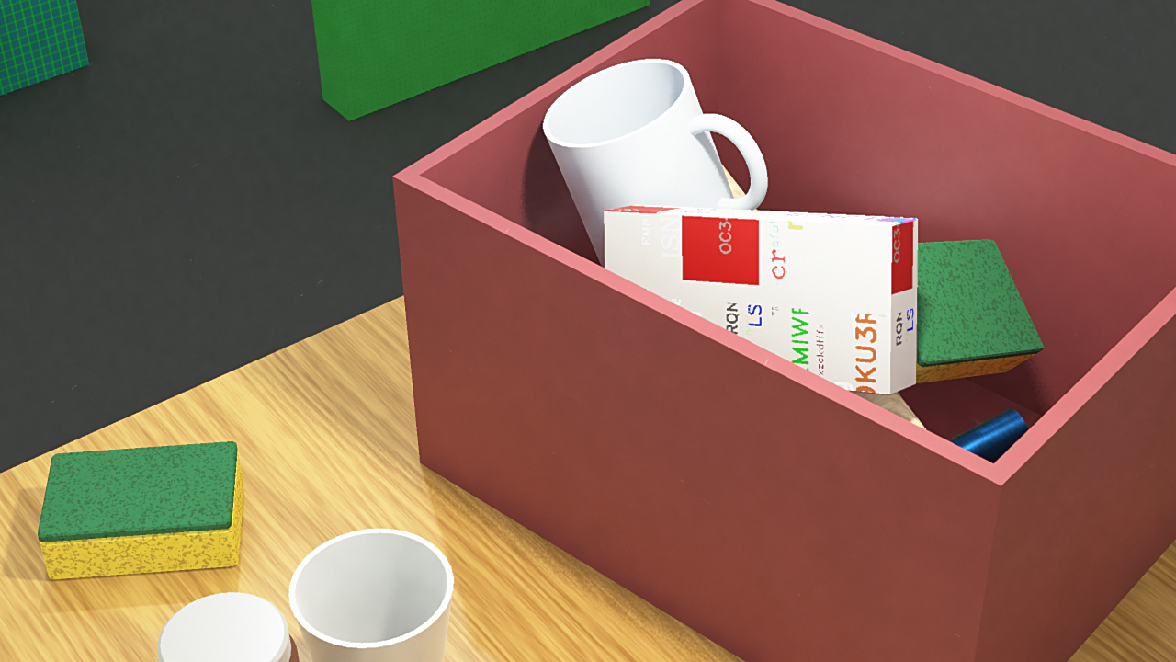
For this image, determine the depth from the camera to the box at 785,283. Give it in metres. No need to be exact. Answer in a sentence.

The box at 785,283 lies at roughly 1.06 m from the camera.

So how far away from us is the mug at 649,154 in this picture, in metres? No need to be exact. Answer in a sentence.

The camera is separated from the mug at 649,154 by 1.12 m.

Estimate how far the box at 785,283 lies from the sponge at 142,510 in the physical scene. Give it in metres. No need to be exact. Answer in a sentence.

The distance from the sponge at 142,510 to the box at 785,283 is 0.41 m.

